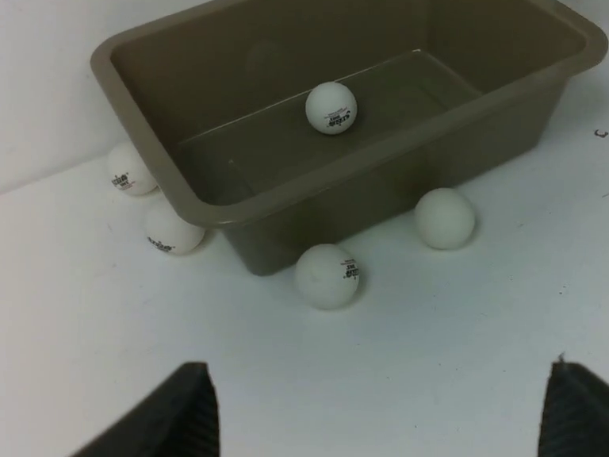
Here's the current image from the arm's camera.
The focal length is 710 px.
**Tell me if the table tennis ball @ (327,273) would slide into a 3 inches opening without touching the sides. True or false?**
true

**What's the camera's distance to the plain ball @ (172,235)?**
about 18.7 inches

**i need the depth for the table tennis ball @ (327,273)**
about 17.1 inches

